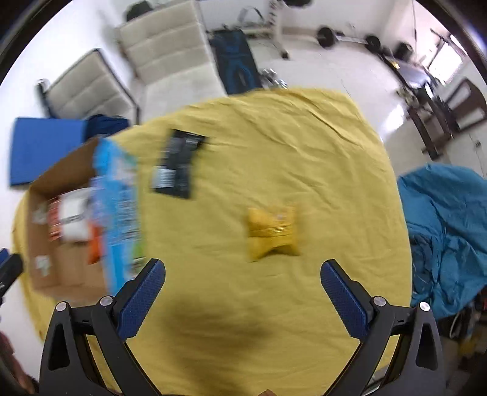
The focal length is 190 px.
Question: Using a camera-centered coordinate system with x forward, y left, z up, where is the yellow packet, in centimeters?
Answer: (28.1, -4.5, -4.1)

